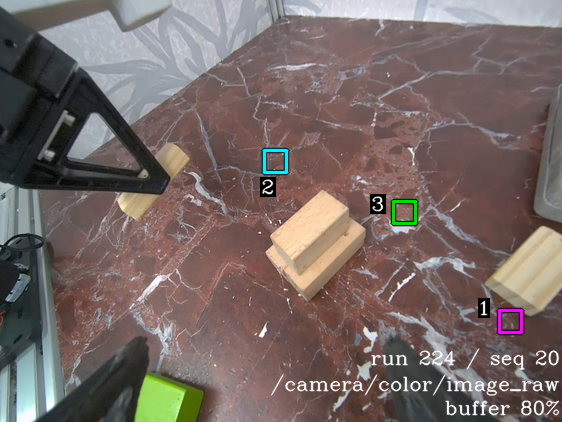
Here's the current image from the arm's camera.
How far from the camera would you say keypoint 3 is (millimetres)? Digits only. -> 247
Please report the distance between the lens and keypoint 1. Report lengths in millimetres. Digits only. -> 181
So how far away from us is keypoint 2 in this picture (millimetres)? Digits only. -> 330
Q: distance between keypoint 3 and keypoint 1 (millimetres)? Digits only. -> 106
